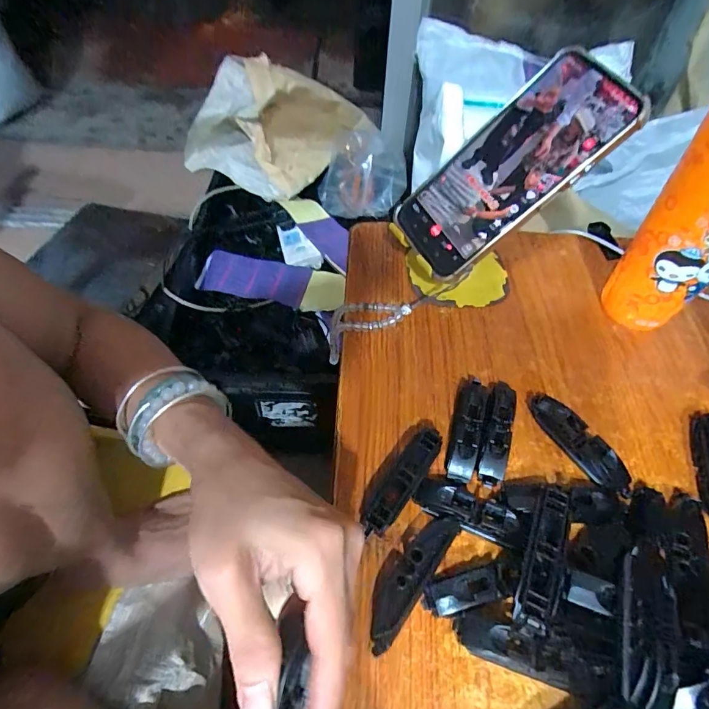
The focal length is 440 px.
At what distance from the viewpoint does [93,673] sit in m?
0.381

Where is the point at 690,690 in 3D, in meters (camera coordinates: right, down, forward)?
(0.154, 0.153, 0.200)

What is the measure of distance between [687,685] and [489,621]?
8.8cm

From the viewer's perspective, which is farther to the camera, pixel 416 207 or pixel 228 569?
pixel 416 207

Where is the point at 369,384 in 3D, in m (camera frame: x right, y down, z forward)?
(0.012, 0.022, 0.333)

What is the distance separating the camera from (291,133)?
116.6 centimetres

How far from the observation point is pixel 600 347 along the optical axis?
36.7 cm

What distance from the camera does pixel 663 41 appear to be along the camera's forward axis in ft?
4.447

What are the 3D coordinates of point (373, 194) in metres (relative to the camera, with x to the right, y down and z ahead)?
(0.042, -0.347, 0.940)

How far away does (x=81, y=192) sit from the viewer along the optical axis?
1.597 m

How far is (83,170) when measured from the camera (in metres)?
1.632

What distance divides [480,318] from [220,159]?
0.824 meters

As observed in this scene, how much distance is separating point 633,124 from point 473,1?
6.062 feet

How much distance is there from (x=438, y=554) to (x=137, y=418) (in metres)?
0.191

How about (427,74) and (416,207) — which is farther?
(427,74)

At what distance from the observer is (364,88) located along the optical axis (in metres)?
1.999

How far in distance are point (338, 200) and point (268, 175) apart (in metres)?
0.158

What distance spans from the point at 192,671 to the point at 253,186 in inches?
33.36

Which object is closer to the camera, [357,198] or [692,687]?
[692,687]

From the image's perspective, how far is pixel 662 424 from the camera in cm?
32.4

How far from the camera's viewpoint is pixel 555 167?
0.977 ft

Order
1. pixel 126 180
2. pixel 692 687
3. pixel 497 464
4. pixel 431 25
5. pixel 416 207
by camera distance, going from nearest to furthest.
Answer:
pixel 692 687
pixel 497 464
pixel 416 207
pixel 431 25
pixel 126 180

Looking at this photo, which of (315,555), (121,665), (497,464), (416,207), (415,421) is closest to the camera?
(315,555)
